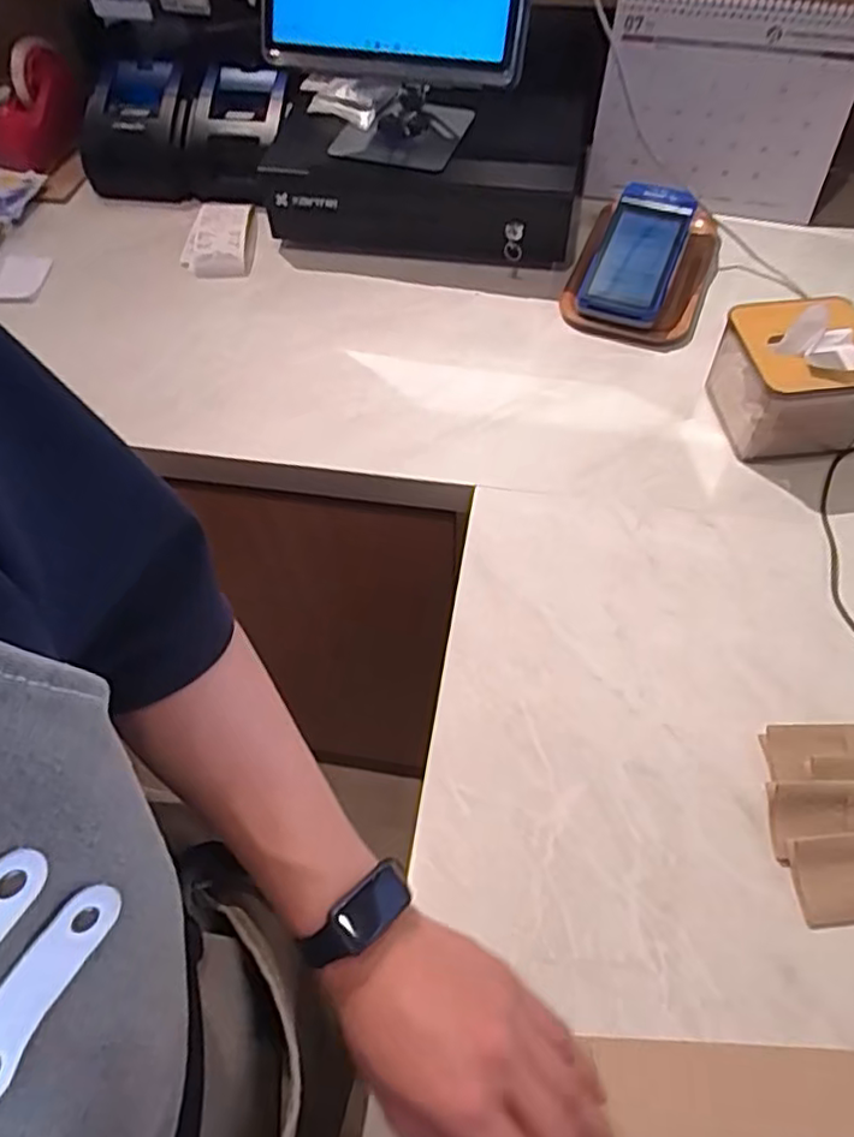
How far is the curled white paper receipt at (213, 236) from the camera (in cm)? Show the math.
Edge pixels: (185, 241), (256, 240)
True size ≈ 8.3 cm
Apparent size = √((256 - 185)² + (241 - 240)²) = 71 px
Focal length ≈ 720 px
Depth = focal length × true size / apparent size = 720 × 8.3 / 71 = 84.2 cm
